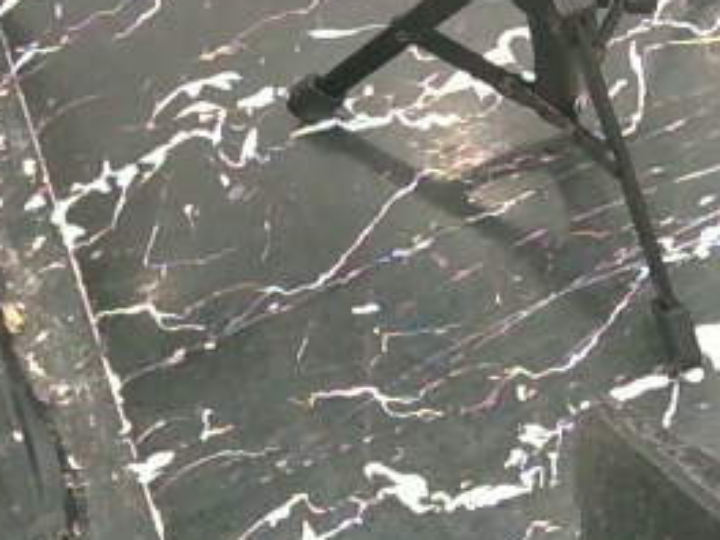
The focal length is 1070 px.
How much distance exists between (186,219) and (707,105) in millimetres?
184

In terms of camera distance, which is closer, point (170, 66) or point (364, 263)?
point (364, 263)

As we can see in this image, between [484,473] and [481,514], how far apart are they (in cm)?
1.2

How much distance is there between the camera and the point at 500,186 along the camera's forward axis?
1.202 ft

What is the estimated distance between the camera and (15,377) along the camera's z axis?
0.38m

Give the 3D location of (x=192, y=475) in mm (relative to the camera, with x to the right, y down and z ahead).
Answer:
(-55, 67, 344)

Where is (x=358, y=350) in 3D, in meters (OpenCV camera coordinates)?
(-0.001, 0.026, 0.351)

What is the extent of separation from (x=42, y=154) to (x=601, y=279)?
0.22 metres

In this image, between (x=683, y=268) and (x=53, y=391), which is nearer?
(x=683, y=268)

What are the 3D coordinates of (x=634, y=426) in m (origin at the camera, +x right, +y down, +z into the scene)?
(0.033, 0.019, 0.130)

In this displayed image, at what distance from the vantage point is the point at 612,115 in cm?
30.4

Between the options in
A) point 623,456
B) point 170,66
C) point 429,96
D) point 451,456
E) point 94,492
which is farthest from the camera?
point 170,66

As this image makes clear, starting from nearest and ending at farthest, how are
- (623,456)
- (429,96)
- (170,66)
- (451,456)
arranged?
1. (623,456)
2. (451,456)
3. (429,96)
4. (170,66)

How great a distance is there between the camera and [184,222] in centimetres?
38.8

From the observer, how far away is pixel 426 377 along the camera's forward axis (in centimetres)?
34.2

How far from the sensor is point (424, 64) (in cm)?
39.5

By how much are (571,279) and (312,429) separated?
95 millimetres

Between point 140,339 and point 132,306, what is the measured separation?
14mm

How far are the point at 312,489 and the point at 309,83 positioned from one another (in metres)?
0.14

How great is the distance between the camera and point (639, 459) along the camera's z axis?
0.403 ft

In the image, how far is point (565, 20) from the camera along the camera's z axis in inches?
11.18

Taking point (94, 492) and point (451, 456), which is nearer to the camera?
point (451, 456)

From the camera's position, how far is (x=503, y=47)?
15.41 inches
